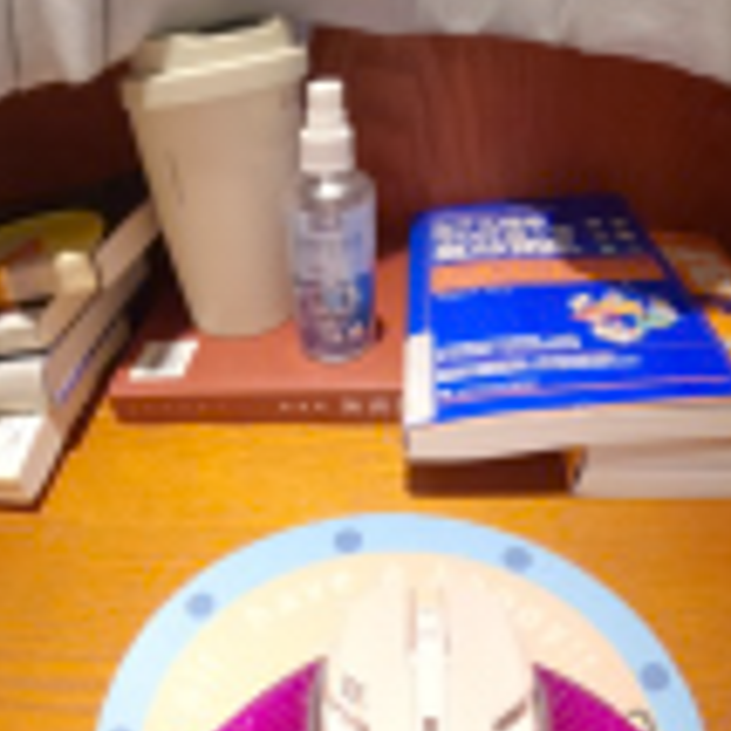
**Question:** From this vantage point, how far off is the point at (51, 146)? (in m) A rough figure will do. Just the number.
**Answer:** 0.37

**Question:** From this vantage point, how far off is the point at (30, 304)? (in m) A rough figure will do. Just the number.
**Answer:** 0.28

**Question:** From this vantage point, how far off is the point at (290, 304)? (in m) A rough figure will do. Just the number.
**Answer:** 0.32

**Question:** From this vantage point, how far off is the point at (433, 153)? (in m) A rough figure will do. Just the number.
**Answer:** 0.37

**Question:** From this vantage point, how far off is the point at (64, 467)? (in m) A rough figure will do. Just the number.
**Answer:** 0.29

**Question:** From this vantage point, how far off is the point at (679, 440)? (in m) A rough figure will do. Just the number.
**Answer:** 0.22

